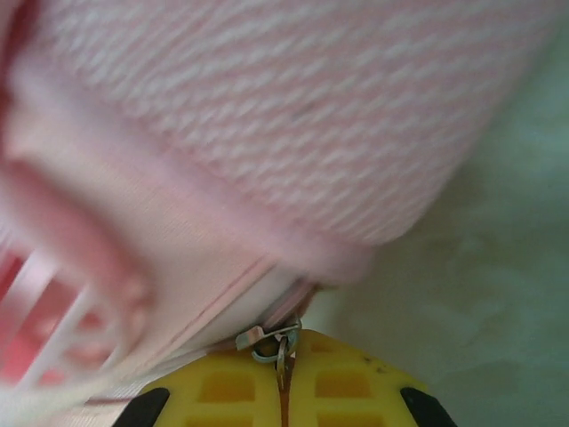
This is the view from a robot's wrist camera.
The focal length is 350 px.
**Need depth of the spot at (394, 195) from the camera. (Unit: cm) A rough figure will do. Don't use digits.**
six centimetres

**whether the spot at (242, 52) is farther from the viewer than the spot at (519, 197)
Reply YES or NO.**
NO

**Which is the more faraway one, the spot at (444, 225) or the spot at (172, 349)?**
the spot at (444, 225)

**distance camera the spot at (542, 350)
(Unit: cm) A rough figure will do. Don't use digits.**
nine centimetres

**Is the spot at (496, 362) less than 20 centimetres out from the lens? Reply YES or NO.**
YES

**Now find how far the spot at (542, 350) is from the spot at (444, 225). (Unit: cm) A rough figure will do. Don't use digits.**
four centimetres

